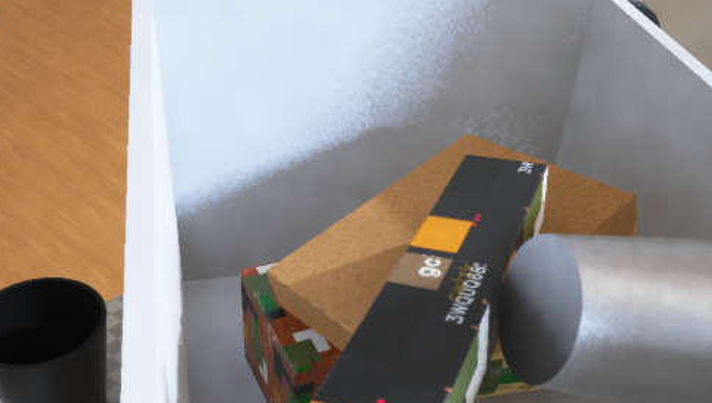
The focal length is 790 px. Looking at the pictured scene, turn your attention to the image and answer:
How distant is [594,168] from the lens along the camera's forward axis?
1.768 ft

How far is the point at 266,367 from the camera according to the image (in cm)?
47.8

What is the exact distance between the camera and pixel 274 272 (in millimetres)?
445

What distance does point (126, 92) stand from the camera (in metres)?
2.60

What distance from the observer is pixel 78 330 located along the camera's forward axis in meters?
0.49

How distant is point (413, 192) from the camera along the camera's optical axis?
476 millimetres

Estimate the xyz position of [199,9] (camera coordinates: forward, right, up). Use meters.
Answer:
(0.478, -0.091, 0.112)

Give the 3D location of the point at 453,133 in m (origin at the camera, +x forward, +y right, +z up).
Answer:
(0.564, 0.069, 0.048)

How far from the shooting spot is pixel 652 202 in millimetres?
470

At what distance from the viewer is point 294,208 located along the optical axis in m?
0.57

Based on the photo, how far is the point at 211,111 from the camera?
51.7cm

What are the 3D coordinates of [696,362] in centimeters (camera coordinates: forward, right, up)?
(28.1, 12.4, -5.9)
